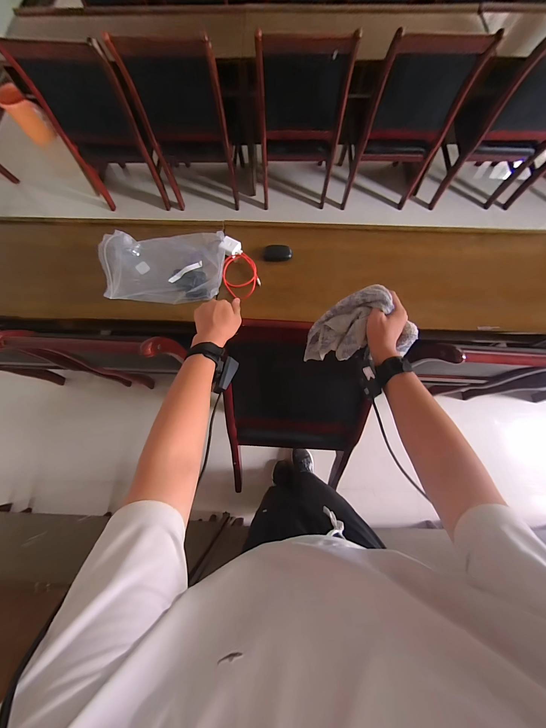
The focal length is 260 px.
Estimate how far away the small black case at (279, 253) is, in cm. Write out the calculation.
Edges: (262, 253), (292, 253)
True size ≈ 9.9 cm
Size in the image = 292 - 262 = 30 px
Depth = focal length · true size / size in the image = 260 · 9.9 / 30 = 85.8 cm
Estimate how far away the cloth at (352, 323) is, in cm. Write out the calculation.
Edges: (306, 339), (418, 331)
True size ≈ 23.6 cm
Size in the image = √((418 - 306)² + (339 - 331)²) = 112 px
Depth = focal length · true size / size in the image = 260 · 23.6 / 112 = 54.8 cm
